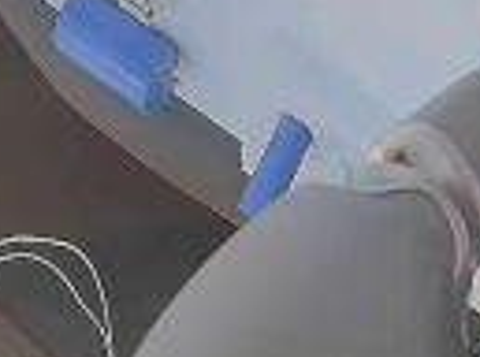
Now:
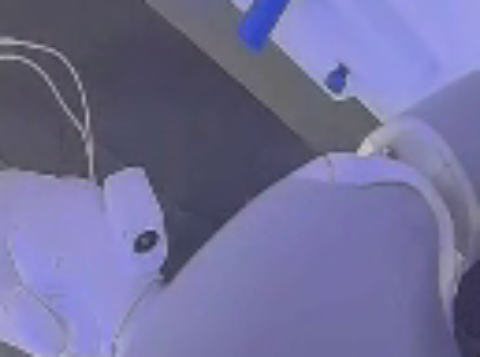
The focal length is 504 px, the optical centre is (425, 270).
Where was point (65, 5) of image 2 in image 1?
[95, 196]
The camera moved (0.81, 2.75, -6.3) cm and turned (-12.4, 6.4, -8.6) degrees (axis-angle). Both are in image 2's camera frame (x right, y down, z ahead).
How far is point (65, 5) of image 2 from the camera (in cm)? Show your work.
Match in image 1: (95, 196)
Lens distortion: too large to triangulate
Depth ≈ 85.0 cm
